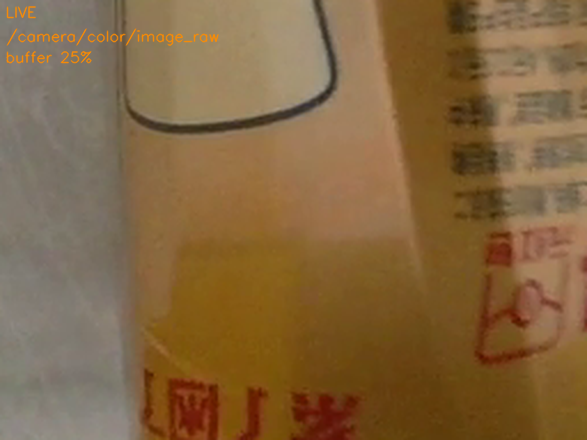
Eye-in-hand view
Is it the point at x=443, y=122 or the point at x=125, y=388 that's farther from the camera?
the point at x=125, y=388
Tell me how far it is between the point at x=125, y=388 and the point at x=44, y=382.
1 cm
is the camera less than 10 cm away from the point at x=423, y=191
yes
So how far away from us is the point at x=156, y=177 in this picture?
7 cm
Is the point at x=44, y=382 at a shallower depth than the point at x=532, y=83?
no
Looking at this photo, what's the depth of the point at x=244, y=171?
7 cm
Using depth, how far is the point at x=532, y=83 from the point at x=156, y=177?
3 cm
